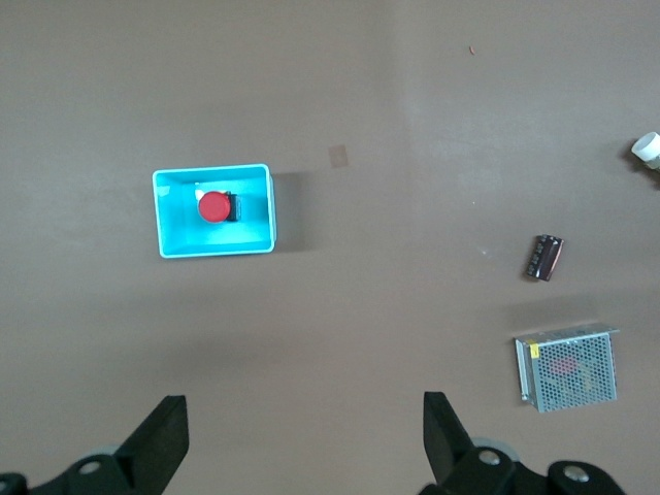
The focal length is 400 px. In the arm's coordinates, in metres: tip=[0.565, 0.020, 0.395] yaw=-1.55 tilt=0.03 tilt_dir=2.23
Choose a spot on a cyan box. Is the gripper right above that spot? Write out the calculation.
Cyan box: at (218, 251)
Going straight down, the gripper lands at: (332, 266)
Error right in the picture ≈ -0.142 m
Error up in the picture ≈ 0.031 m
Picture right, in the arm's axes = (cos(yaw), sin(yaw)) = (cos(-1.55), sin(-1.55)) = (0.021, -1.000)
Picture up, in the arm's axes = (-sin(yaw), cos(yaw)) = (1.000, 0.021)
Move = error right * picture right + error up * picture up = -0.142 * (0.021, -1.000) + 0.031 * (1.000, 0.021) = (0.028, 0.143) m
Target = tip + move = (0.565, 0.020) + (0.028, 0.143) = (0.593, 0.163) m
Distance to move = sqrt(0.028^2 + 0.143^2) = 0.146 m
Lined up (within 0.02 m)? 0.146 >= 0.02, so no
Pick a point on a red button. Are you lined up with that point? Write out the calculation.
Red button: at (213, 205)
Going straight down, the gripper lands at: (332, 266)
Error right in the picture ≈ -0.139 m
Error up in the picture ≈ 0.088 m
Picture right, in the arm's axes = (cos(yaw), sin(yaw)) = (cos(-1.55), sin(-1.55)) = (0.021, -1.000)
Picture up, in the arm's axes = (-sin(yaw), cos(yaw)) = (1.000, 0.021)
Move = error right * picture right + error up * picture up = -0.139 * (0.021, -1.000) + 0.088 * (1.000, 0.021) = (0.085, 0.141) m
Target = tip + move = (0.565, 0.020) + (0.085, 0.141) = (0.650, 0.161) m
Distance to move = sqrt(0.085^2 + 0.141^2) = 0.165 m
Lined up (within 0.02 m)? 0.165 >= 0.02, so no
